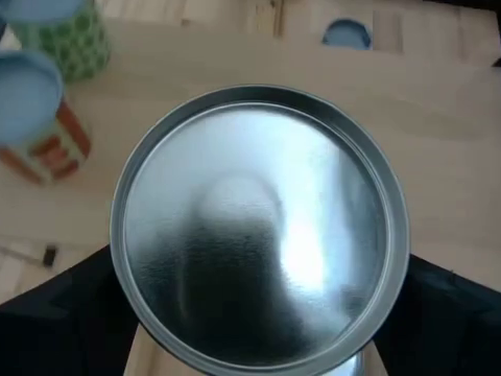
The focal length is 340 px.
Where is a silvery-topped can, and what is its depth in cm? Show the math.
Position in the image: (260, 226)
Opposite edges: (111, 230), (407, 230)
Apparent span = 407 - 111 = 296 px
Real span ≈ 6.5 cm
Distance = focal length · real span / apparent span = 340 · 6.5 / 296 = 7.5 cm
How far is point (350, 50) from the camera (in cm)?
29.0
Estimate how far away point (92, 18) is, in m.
0.233
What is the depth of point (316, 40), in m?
0.485
